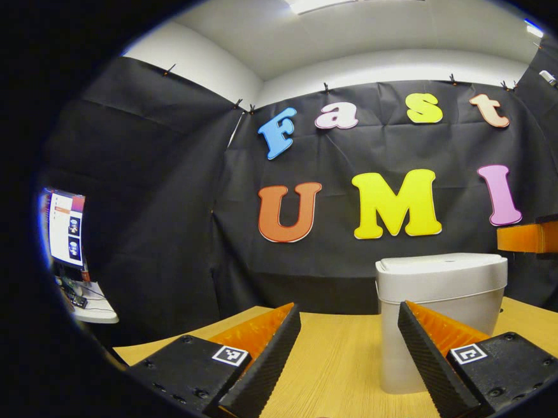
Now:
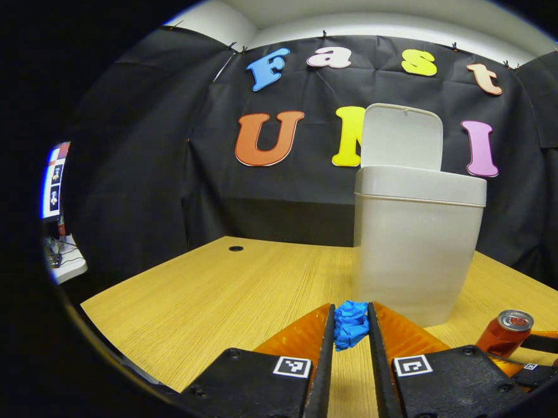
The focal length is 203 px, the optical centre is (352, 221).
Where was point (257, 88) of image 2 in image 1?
[271, 156]
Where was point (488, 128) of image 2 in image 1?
[504, 169]
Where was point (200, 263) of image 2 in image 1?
hidden
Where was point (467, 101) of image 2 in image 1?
[478, 142]
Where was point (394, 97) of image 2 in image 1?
[407, 154]
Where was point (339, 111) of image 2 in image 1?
[355, 180]
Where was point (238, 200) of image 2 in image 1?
[267, 273]
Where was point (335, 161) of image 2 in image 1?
[357, 234]
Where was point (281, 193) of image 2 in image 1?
[308, 267]
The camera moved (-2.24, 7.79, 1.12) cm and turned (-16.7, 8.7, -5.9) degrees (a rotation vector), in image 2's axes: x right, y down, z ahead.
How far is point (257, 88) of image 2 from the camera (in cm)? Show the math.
In image 1: (271, 156)
Lens distortion: too large to triangulate
Depth by eye ≈ 66.5 cm
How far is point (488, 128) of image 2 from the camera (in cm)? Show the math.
In image 1: (504, 169)
Lens distortion: too large to triangulate
Depth by eye ≈ 66.2 cm
